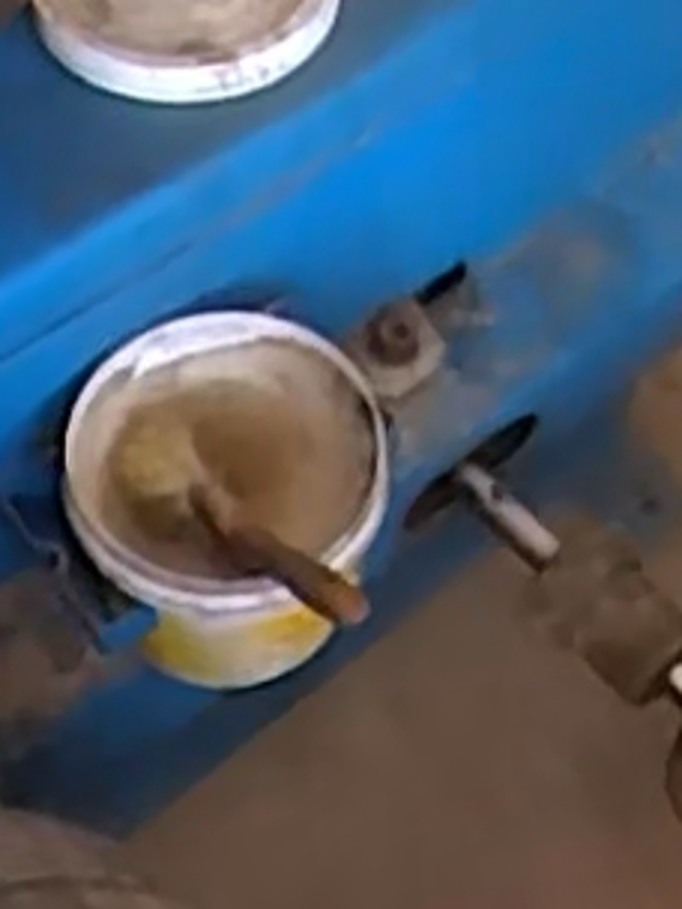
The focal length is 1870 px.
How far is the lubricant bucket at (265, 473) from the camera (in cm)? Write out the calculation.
Edges: (223, 310), (223, 694)
True span ≈ 15.7 cm
Span in pixels = 694 − 310 = 384 px
Depth = focal length × true span ÷ span in pixels = 1870 × 15.7 ÷ 384 = 76.5 cm
